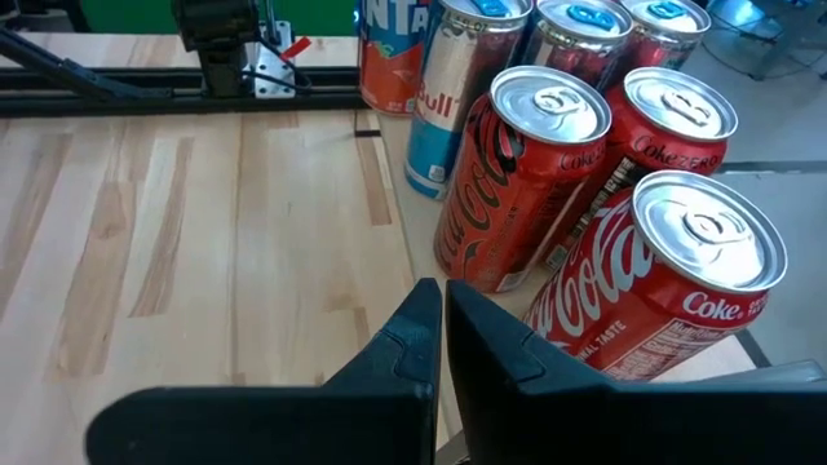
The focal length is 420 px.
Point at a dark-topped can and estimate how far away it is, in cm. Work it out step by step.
Pixel: (582, 30)
Endpoints: (535, 21), (622, 51)
Size in pixels = √((622 - 535)² + (51 - 21)²) = 92 px
Real size ≈ 4.7 cm
Distance = focal length × real size / size in pixels = 420 × 4.7 / 92 = 21.5 cm
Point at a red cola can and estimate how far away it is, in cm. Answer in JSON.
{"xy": [538, 123], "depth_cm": 17.4}
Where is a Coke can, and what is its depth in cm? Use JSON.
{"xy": [669, 273], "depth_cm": 13.8}
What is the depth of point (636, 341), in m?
0.157
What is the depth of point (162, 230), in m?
0.427
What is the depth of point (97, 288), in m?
0.380
